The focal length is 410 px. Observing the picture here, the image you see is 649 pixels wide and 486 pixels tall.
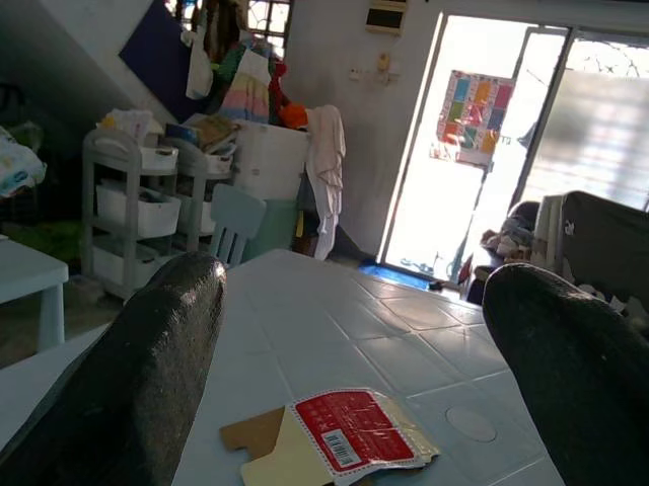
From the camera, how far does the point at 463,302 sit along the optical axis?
2.469 ft

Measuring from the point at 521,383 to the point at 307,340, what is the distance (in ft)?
1.40

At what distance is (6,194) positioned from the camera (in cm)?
137.9

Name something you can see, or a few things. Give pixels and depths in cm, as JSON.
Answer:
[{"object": "packet", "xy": [335, 446], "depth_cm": 30.6}]

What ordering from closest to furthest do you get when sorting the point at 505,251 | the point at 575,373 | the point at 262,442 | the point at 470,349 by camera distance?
the point at 575,373
the point at 262,442
the point at 470,349
the point at 505,251

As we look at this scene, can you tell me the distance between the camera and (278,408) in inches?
13.52

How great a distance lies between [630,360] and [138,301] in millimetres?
81

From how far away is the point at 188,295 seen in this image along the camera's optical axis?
0.252ft

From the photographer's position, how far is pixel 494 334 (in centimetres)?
9.8

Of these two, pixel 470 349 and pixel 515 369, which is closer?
pixel 515 369

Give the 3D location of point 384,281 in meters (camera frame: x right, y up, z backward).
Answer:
(0.107, -0.077, -0.781)

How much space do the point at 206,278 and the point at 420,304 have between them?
64.8cm

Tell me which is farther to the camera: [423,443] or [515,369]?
[423,443]

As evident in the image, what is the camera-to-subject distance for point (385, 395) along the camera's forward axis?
416 millimetres

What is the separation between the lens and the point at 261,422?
0.33m

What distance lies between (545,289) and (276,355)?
39.5 cm

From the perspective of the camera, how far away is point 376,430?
33.5 cm

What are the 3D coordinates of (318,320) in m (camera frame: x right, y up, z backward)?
(-0.013, -0.108, -0.559)
